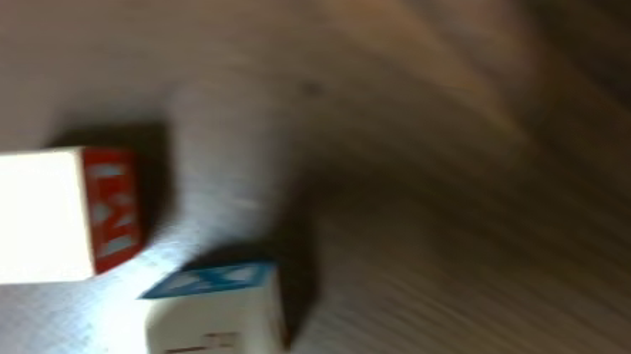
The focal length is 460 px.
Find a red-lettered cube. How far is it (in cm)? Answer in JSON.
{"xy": [44, 205], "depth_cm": 10.2}
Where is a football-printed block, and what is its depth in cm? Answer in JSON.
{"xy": [212, 320], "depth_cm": 10.3}
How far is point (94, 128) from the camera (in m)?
0.129
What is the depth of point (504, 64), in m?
0.118
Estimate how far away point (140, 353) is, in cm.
14.0
